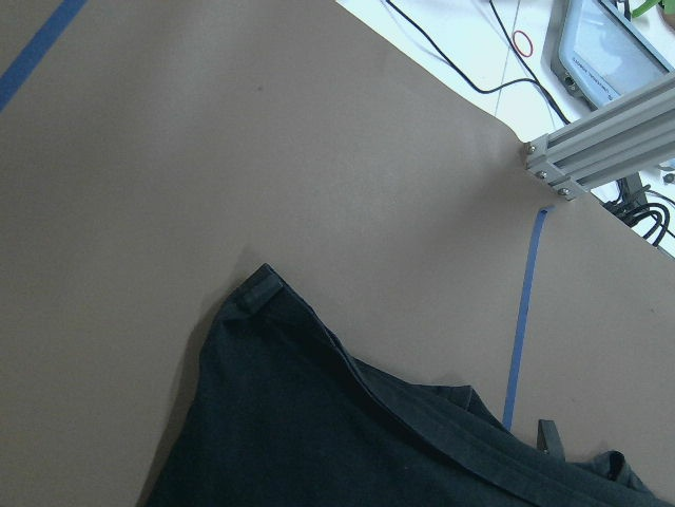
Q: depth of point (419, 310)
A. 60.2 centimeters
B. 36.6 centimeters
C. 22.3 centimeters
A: B
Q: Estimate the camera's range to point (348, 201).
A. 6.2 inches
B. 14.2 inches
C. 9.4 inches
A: B
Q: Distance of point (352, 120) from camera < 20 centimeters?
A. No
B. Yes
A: A
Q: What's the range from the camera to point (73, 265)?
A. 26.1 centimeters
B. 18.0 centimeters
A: A
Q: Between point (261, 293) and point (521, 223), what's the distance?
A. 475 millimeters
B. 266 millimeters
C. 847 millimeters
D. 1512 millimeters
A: B
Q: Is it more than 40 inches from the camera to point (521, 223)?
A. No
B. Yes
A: A
